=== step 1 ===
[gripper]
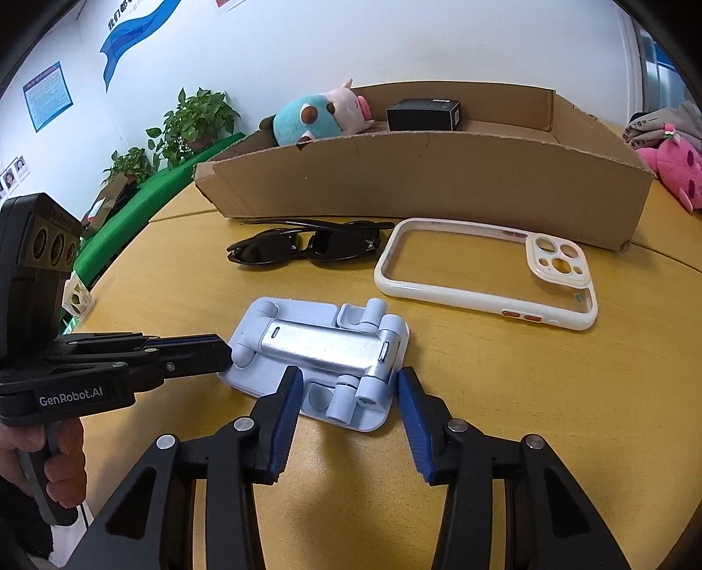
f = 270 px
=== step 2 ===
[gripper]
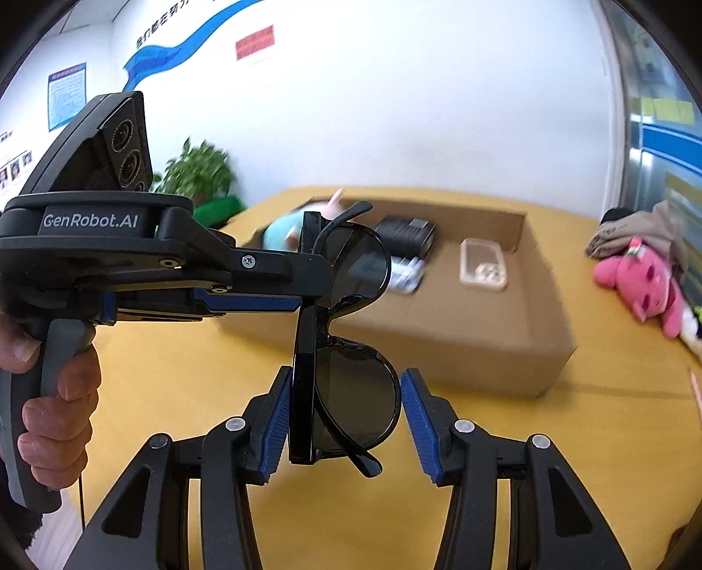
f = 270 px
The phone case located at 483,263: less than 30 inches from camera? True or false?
True

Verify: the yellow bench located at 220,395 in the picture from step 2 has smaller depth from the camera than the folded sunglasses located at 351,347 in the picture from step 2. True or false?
False

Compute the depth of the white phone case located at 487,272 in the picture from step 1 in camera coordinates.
6.2 inches

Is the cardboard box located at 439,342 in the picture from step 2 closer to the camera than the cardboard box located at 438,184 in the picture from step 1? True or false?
False

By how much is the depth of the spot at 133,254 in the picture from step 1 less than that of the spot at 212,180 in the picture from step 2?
25.9 inches

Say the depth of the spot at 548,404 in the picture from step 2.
8.2 inches

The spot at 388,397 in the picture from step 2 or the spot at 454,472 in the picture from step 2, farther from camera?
The spot at 388,397 in the picture from step 2

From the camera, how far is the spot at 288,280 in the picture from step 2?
4.1 inches

